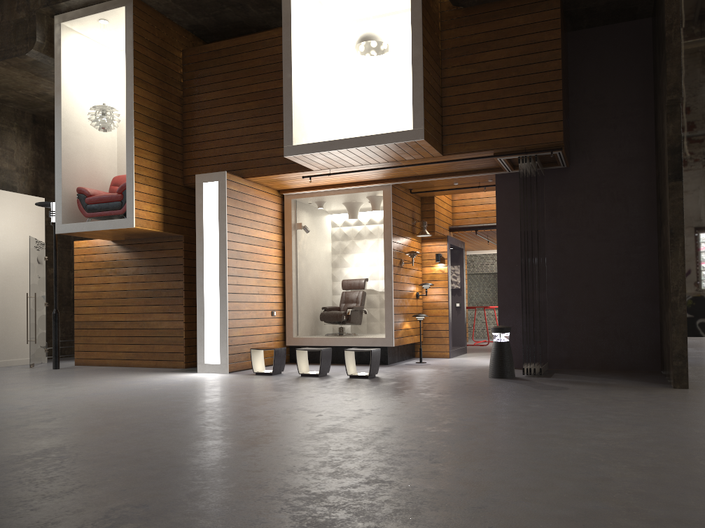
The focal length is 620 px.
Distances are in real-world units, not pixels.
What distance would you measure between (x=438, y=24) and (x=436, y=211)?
392cm

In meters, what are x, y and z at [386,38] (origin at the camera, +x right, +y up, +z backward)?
(0.48, 3.16, -8.86)

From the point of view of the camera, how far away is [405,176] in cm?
1003

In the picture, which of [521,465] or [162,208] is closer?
[521,465]

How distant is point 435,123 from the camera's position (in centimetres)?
846

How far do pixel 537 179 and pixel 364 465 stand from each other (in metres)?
5.86

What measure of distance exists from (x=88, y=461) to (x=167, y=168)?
22.8 feet

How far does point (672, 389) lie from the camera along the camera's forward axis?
679 cm

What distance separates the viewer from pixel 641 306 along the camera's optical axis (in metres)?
8.89

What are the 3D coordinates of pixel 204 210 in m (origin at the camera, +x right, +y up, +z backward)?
(-2.29, 0.83, -9.64)

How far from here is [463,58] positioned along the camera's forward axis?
8.70m

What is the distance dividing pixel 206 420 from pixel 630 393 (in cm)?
441

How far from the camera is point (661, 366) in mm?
8543

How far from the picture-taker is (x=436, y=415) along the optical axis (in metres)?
5.36

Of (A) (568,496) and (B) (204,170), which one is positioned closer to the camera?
(A) (568,496)

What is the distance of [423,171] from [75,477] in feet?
23.8

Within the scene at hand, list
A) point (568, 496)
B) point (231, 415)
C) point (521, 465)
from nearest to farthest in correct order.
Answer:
1. point (568, 496)
2. point (521, 465)
3. point (231, 415)

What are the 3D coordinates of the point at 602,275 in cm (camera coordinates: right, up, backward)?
(367, -17, -912)

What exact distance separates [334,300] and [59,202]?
5.27 metres

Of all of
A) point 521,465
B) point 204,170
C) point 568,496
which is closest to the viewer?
point 568,496

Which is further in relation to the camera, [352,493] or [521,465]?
[521,465]

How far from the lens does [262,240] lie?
10.4 m

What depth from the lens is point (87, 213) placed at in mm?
9913
